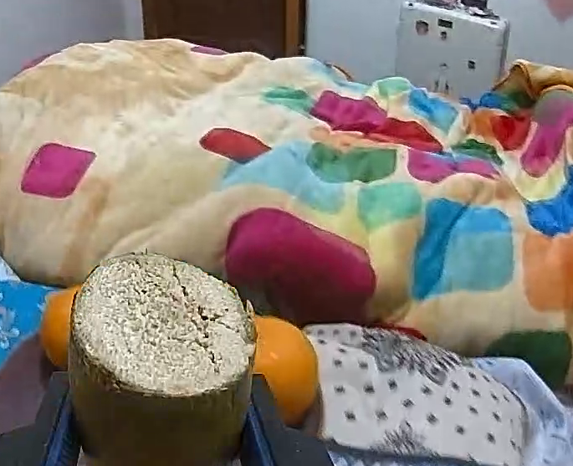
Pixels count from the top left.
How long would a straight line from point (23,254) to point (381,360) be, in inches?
about 17.6 inches

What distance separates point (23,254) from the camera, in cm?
about 56.3 centimetres

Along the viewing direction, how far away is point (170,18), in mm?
about 2624 millimetres

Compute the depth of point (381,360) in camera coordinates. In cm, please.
about 32.9 centimetres

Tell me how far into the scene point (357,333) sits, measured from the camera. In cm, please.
about 40.4 centimetres

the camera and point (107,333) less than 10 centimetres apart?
yes

